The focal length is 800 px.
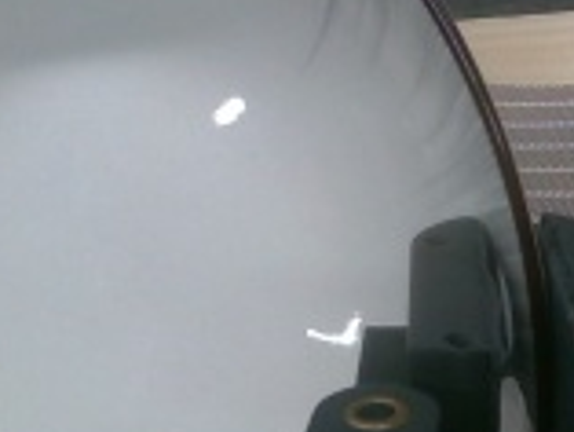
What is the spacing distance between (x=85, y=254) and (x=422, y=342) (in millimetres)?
116

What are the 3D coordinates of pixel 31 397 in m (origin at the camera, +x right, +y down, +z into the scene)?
(-0.054, 0.040, 0.186)

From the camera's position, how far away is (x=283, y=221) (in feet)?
0.497

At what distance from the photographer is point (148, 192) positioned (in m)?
0.170

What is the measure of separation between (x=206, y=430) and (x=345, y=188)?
6.3 cm

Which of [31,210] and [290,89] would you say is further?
[31,210]

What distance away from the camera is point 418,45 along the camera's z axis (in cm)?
11.0

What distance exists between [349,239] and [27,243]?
78mm

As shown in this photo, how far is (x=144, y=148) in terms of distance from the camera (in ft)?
0.552

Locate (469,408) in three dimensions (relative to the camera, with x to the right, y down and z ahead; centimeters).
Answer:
(1.7, 1.8, 7.3)

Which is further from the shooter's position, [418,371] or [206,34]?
[206,34]

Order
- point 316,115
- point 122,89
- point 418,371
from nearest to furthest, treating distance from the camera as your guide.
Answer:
point 418,371 < point 316,115 < point 122,89

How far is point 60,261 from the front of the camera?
181 millimetres

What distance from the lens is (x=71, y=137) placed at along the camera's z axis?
6.87 inches

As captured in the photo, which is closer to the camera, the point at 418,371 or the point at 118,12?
the point at 418,371

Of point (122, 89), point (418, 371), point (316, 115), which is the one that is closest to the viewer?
point (418, 371)

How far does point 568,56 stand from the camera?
0.331 metres

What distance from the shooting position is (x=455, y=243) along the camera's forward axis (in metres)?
0.096

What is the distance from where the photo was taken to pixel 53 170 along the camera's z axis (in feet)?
0.584

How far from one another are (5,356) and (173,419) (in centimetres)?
4.2

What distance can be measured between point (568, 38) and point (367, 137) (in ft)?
0.815

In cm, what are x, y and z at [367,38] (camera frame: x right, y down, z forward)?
(1.2, -2.6, 11.8)

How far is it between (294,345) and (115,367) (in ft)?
0.146
